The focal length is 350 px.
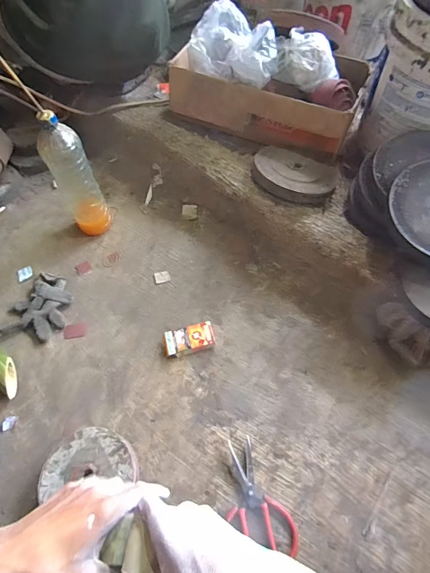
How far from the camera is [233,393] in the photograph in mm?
704

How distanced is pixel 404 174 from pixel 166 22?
2.603 feet

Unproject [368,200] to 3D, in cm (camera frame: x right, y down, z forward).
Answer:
(33.5, -18.9, 76.3)

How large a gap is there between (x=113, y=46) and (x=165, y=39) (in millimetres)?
205

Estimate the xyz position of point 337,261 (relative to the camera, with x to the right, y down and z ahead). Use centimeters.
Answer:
(26.9, -5.4, 76.2)

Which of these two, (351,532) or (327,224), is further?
(327,224)

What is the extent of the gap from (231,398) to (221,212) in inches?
18.38

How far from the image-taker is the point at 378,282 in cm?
73.5

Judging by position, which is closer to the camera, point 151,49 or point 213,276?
point 213,276

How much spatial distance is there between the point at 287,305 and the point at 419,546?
1.579ft

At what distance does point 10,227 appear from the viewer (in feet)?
3.005

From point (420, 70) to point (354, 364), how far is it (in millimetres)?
612

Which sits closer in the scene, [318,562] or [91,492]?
[91,492]

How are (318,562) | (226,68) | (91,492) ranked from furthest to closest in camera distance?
(226,68) > (318,562) > (91,492)

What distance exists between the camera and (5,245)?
89.0 centimetres

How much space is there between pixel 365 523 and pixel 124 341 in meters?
0.565

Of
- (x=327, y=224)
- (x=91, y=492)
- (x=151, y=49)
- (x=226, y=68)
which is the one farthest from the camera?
(x=151, y=49)

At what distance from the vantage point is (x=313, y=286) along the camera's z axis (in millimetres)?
795

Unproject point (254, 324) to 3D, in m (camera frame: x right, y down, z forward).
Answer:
(0.088, 0.084, 0.780)

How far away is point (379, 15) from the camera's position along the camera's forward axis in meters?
0.975

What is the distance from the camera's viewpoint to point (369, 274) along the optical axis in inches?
28.84

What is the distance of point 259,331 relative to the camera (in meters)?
0.769

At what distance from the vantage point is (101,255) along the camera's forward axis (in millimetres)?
885
